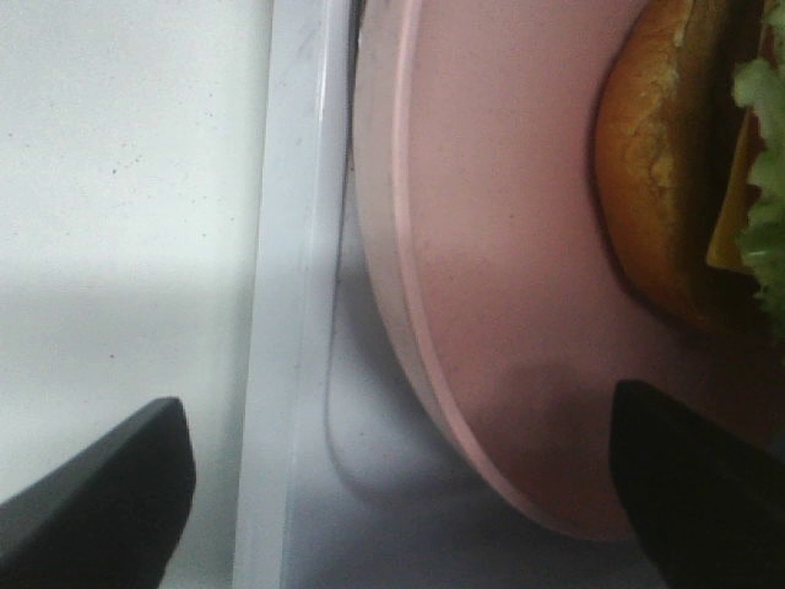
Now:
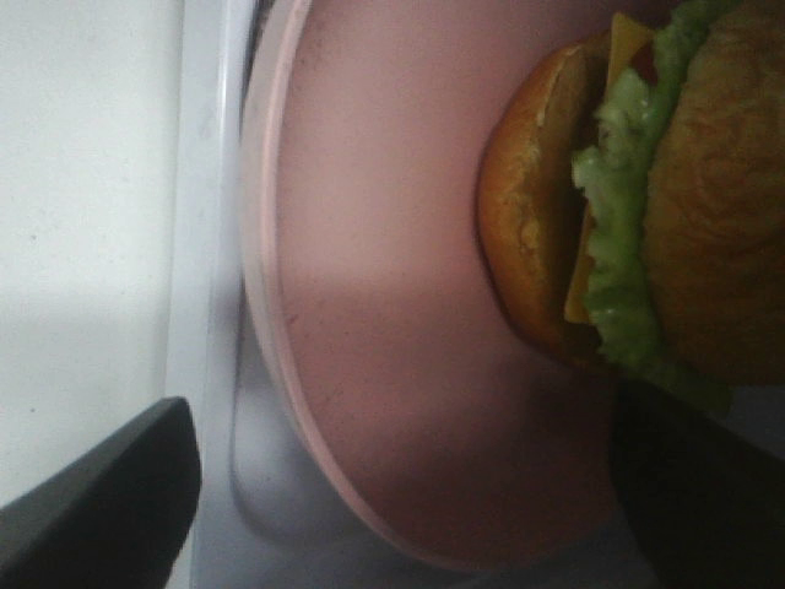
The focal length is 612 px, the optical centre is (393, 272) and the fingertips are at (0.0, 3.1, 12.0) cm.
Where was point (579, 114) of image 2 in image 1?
[720, 38]
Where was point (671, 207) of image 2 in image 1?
out of view
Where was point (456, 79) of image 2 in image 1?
out of view
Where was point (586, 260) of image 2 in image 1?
[743, 193]
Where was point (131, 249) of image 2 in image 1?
[214, 188]
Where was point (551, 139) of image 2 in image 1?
[690, 63]
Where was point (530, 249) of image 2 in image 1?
[661, 188]
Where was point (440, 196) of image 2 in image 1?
[558, 130]
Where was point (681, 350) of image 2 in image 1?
out of view
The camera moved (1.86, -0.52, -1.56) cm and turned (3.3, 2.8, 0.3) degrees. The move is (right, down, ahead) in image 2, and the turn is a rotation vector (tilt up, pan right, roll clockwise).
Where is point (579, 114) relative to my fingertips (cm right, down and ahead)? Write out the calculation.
Match in image 1: (720, 38)
Lens distortion: small
Corrected for the turn = (720, 38) rotated by (-3.3, -2.8, -0.3) degrees = (675, 81)
Parallax in x = 675 - 579 = 96 px
Pixels from centre = 675 - 393 = 282 px
Depth = (focal length * move right - pixels from centre * move ahead) / parallax = (612 * 1.86 - 282 * (-1.56)) / 96 = (1138.32 - (-439.92)) / 96 = 1578.24 / 96 = 16.4 cm
Right of the camera = (x - centre x) * depth / focal length = (579 - 393) * 16.4 / 612 = 5.0 cm
Down from the camera = (y - centre y) * depth / focal length = (114 - 272) * 16.4 / 612 = -4.2 cm
Offset = (right, down, depth) - fingertips = (5.0, -4.2, 16.4) - (0.0, 3.1, 12.0) = (5.0, -7.3, 4.4) cm
Between the fingers? no
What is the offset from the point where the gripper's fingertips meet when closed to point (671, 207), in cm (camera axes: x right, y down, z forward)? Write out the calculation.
Match in image 1: out of view, so can't triangulate
Depth by eye ≈ 13.4 cm
Right of the camera = (x - centre x) * depth / focal length = (671 - 393) * 13.4 / 612 = 6.1 cm
Down from the camera = (y - centre y) * depth / focal length = (207 - 272) * 13.4 / 612 = -1.4 cm
Offset = (right, down, depth) - fingertips = (6.1, -1.4, 13.4) - (0.0, 3.1, 12.0) = (6.1, -4.5, 1.4) cm
Between the fingers? no
